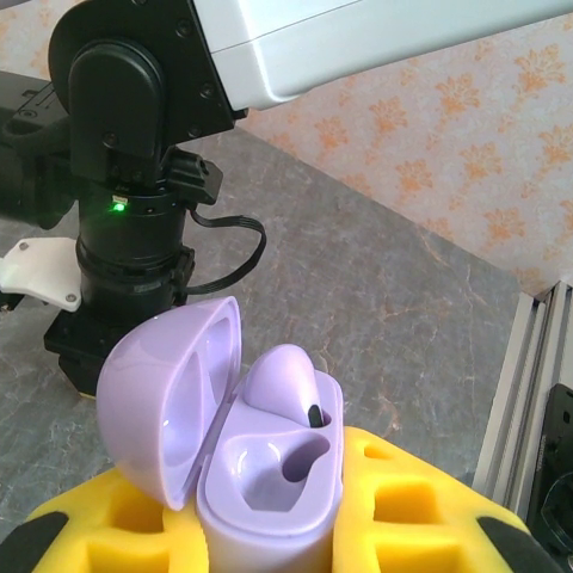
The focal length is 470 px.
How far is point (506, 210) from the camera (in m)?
0.641
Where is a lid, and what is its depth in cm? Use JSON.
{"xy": [166, 379], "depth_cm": 6.0}
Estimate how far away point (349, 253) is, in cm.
57.1
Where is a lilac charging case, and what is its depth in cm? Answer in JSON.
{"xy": [179, 429], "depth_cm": 6.8}
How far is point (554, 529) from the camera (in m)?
0.371
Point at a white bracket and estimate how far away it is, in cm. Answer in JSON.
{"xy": [38, 269], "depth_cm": 30.2}
